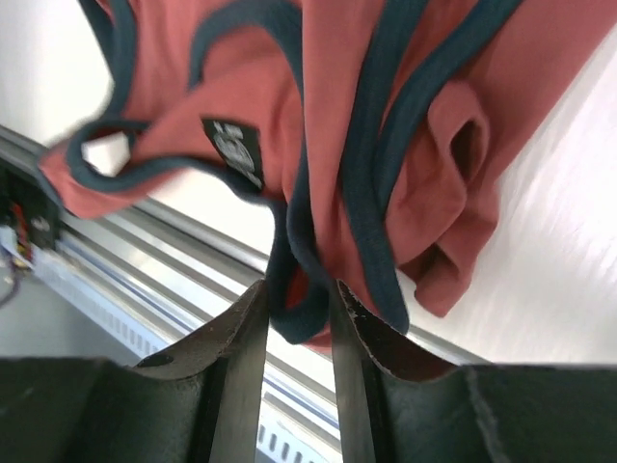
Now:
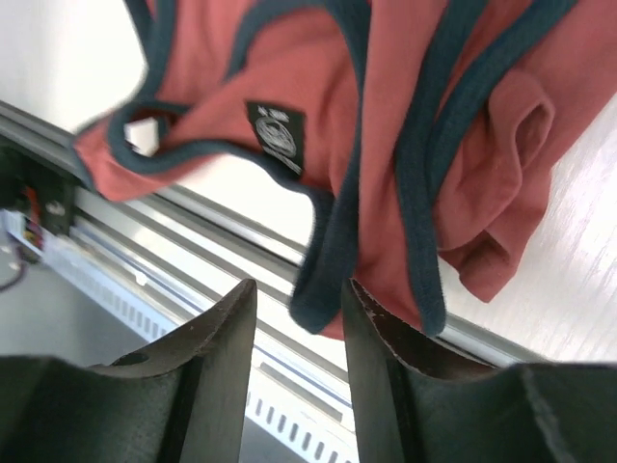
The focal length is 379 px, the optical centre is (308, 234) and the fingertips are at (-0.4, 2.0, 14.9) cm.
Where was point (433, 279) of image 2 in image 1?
[393, 291]
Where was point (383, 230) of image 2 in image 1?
[338, 245]
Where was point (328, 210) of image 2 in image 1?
[282, 227]
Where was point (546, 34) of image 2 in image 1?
[486, 43]
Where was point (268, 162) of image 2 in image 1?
[230, 177]
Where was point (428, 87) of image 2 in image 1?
[366, 102]
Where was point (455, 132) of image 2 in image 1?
[398, 146]
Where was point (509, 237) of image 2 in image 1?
[459, 251]
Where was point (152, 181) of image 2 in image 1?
[119, 199]
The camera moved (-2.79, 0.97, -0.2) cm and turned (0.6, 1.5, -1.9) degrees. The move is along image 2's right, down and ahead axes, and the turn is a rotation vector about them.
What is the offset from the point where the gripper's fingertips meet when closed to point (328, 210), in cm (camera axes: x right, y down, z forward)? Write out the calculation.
Same point in image 1: (282, 227)
Lens distortion: small
With the camera's turn undone = (282, 227) rotated by (-0.6, -1.5, 1.9) degrees = (272, 230)
Shift in x = 272 - 328 = -56 px
Pixels from centre = 272 - 308 = -36 px
Depth = (focal length · move right - pixels from centre · move ahead) / shift = (379 · (-2.79) - (-36) · (-0.2)) / (-56) = (-1057.41 - 7.2) / (-56) = -1064.61 / (-56) = 19.0 cm
Right of the camera = (x - centre x) · depth / focal length = (328 - 308) · 19.0 / 379 = 1.0 cm
Down from the camera = (y - centre y) · depth / focal length = (210 - 234) · 19.0 / 379 = -1.2 cm
From the fingertips = (right, down, depth) - fingertips = (1.0, -1.2, 19.0) - (-0.4, 2.0, 14.9) = (1.4, -3.2, 4.1) cm
If I closed now, would that point be between the fingertips? no
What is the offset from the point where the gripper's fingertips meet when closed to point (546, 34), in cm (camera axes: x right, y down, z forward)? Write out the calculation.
Same point in image 1: (486, 43)
Lens distortion: small
With the camera's turn undone = (486, 43) rotated by (-0.6, -1.5, 1.9) degrees = (479, 56)
Shift in x = 479 - 546 = -67 px
Pixels from centre = 479 - 308 = 171 px
Depth = (focal length · move right - pixels from centre · move ahead) / shift = (379 · (-2.79) - 171 · (-0.2)) / (-67) = (-1057.41 - (-34.2)) / (-67) = -1023.21 / (-67) = 15.3 cm
Right of the camera ≈ 9.7 cm
Down from the camera ≈ -8.2 cm
From the fingertips = (right, down, depth) - fingertips = (9.7, -8.2, 15.3) - (-0.4, 2.0, 14.9) = (10.1, -10.2, 0.4) cm
If I closed now, would that point be between the fingertips? no
